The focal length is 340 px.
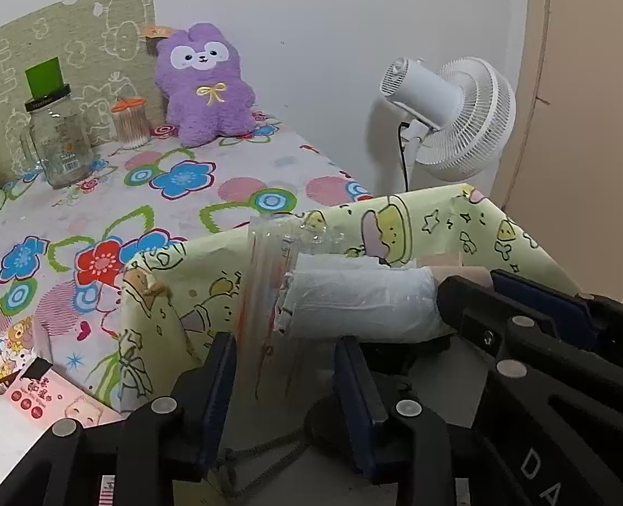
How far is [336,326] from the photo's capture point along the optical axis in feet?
0.394

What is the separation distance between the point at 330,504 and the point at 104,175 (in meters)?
0.465

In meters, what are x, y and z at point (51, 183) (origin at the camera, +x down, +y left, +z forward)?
(-0.101, 0.366, 0.370)

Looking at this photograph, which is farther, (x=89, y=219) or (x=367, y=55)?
(x=367, y=55)

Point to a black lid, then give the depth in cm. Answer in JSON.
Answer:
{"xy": [48, 99], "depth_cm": 30.1}

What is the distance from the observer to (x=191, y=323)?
0.163 m

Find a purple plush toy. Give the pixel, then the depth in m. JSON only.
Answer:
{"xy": [204, 83], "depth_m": 0.419}

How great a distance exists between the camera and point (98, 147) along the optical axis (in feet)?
1.570

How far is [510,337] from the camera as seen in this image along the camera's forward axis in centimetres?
7.6

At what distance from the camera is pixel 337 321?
120 mm

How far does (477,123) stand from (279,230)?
553mm

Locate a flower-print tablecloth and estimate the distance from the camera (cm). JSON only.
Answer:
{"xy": [169, 179], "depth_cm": 38.1}

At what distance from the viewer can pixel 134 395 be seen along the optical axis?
89 millimetres

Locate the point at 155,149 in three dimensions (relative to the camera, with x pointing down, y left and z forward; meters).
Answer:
(-0.154, 0.228, 0.447)

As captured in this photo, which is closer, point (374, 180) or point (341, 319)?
point (341, 319)

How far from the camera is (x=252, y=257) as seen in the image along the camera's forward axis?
0.151 m

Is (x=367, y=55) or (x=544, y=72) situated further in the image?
(x=544, y=72)

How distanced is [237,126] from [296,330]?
412 mm

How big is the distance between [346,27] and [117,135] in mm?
487

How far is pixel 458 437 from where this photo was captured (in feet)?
0.221
